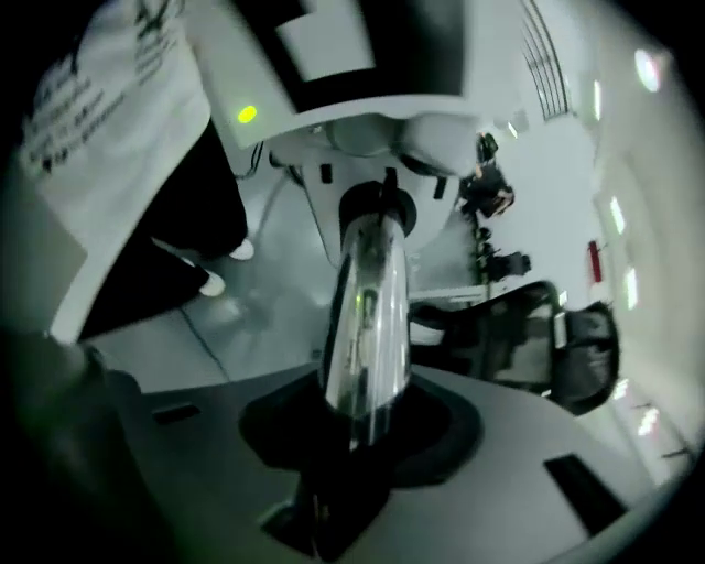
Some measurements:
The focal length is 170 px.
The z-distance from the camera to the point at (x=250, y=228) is 85 centimetres.
